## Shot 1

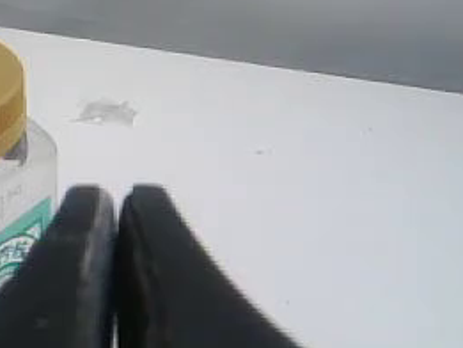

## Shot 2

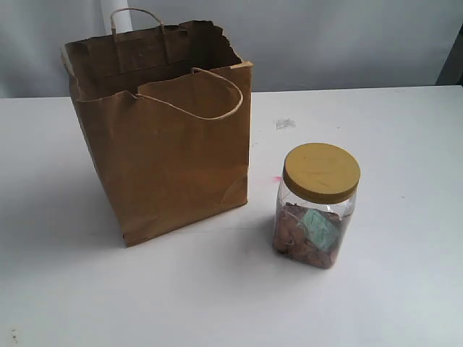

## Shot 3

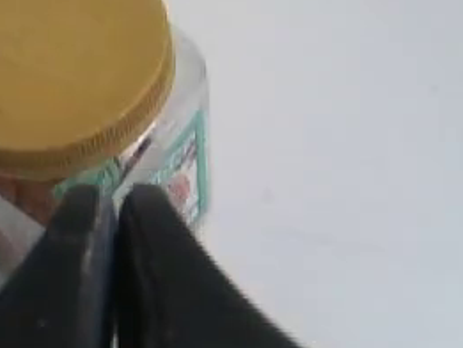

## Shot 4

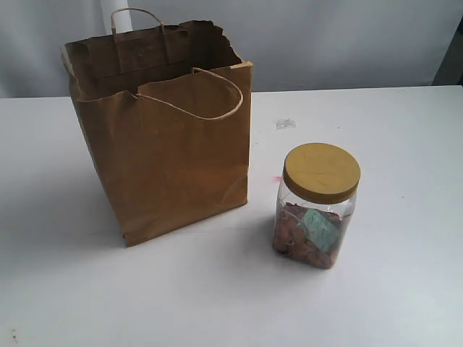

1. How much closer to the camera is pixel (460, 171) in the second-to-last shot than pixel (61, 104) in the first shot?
6.8 inches
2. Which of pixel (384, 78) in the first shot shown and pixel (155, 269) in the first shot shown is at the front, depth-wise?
Pixel (155, 269) in the first shot shown
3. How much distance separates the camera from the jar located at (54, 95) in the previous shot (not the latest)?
Roughly 11.3 inches
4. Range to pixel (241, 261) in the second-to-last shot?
Roughly 17.2 inches
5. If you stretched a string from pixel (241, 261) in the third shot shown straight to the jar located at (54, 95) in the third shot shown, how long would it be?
Roughly 6.9 inches
